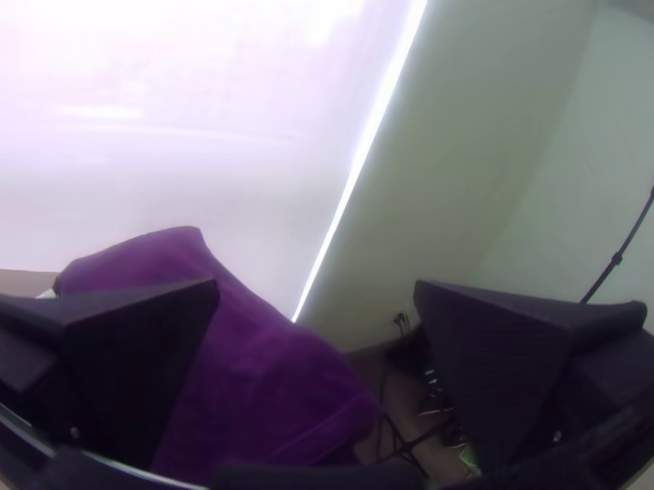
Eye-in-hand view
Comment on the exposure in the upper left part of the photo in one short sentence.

It is very bright and overexposed, with light glowing through the window covering.

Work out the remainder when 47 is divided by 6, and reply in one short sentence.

The remainder is 5.

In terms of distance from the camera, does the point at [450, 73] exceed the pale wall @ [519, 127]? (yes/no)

No

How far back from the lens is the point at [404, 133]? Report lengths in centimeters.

It's about 71.4 centimetres away.

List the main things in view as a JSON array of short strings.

["purple cloth", "two dark gripper fingers", "bright window covering", "pale wall", "thin dark pole", "dark cables"]

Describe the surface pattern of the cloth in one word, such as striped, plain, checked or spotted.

Plain

